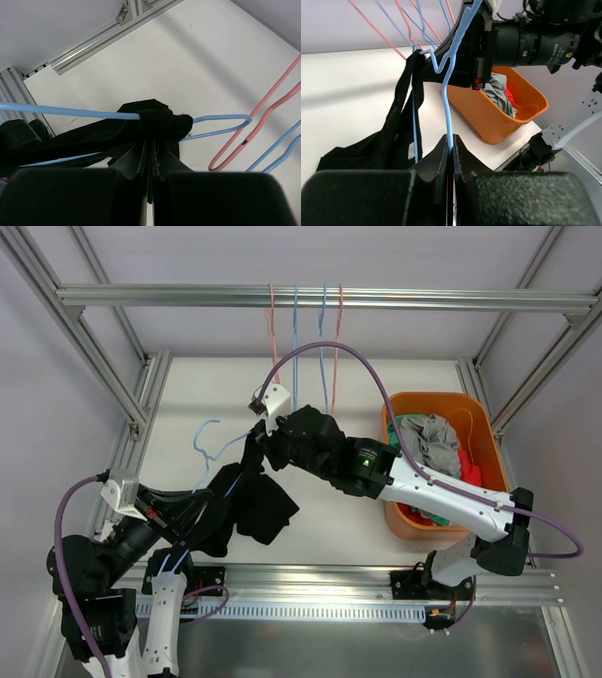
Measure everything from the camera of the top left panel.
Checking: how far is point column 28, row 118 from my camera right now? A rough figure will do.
50cm
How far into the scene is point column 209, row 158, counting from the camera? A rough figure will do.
45cm
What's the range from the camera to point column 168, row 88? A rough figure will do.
52cm
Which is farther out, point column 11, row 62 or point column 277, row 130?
point column 11, row 62
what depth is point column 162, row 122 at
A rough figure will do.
14cm
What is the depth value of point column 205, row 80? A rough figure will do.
53cm
